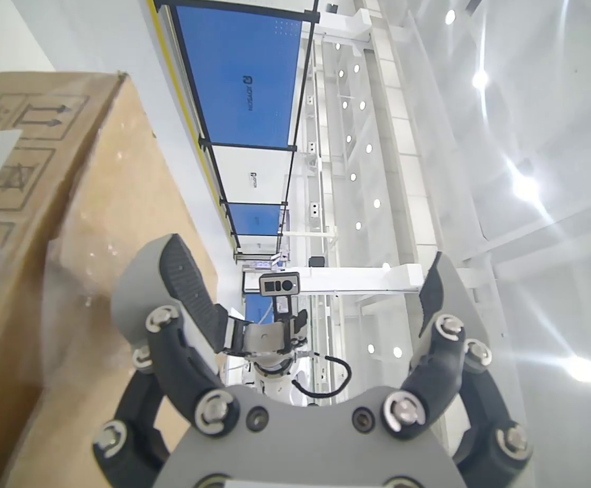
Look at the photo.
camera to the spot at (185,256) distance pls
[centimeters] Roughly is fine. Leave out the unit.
11
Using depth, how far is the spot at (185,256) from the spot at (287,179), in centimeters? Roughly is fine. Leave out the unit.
385
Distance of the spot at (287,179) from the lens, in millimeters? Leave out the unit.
3830
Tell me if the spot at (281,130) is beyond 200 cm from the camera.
yes
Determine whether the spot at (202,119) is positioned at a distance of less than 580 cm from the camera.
yes
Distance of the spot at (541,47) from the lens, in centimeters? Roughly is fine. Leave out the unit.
287
